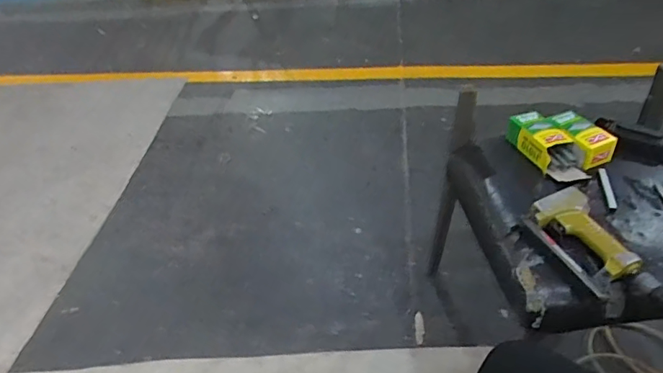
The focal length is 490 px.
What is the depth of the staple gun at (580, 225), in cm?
77.0
